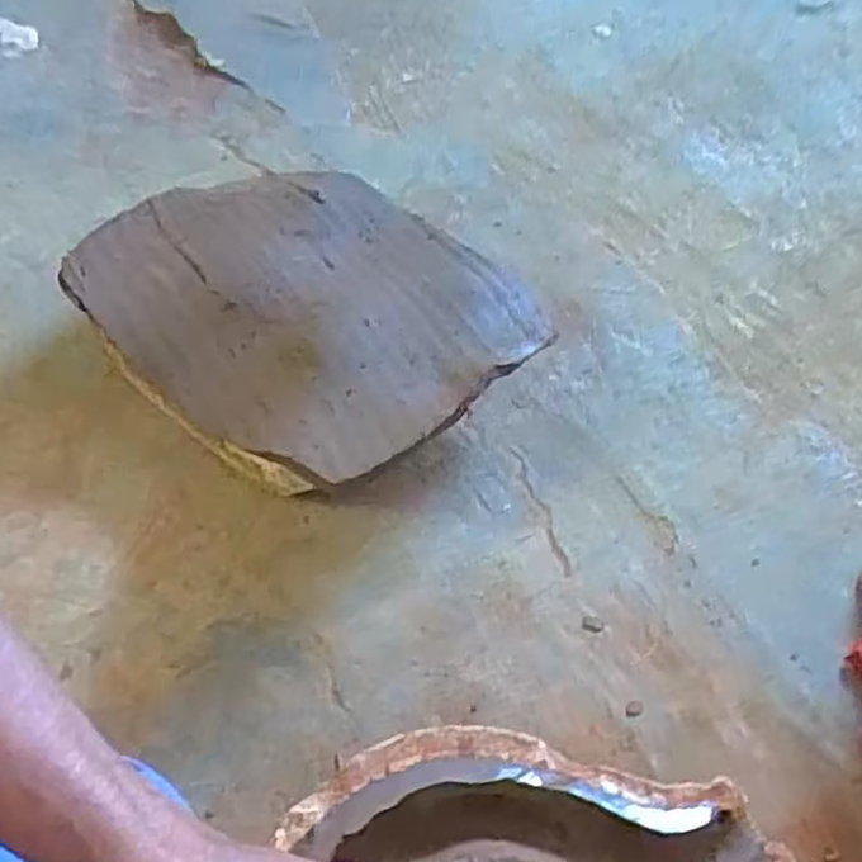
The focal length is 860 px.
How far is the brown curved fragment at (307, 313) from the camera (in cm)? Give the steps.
Opposite edges: (154, 194), (378, 468)
Actual size ~ 27.1 cm
Size in the image = sqrt((378 - 154)**2 + (468 - 194)**2) = 354 px
Distance from the camera = focal length * actual size / size in the image = 860 * 27.1 / 354 = 65.8 cm
